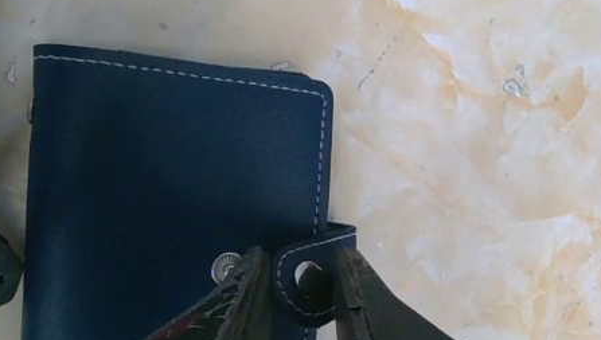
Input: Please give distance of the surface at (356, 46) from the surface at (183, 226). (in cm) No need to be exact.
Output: 8 cm.
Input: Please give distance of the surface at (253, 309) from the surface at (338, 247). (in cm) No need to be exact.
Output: 5 cm.
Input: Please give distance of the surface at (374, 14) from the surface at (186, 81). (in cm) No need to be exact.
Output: 7 cm.
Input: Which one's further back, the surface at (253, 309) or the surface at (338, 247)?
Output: The surface at (338, 247).
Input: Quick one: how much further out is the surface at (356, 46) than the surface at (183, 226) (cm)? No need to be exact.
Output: 3 cm.
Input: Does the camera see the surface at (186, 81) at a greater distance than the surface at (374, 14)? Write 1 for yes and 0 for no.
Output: 0
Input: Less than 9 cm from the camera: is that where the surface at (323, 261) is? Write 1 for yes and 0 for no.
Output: 0
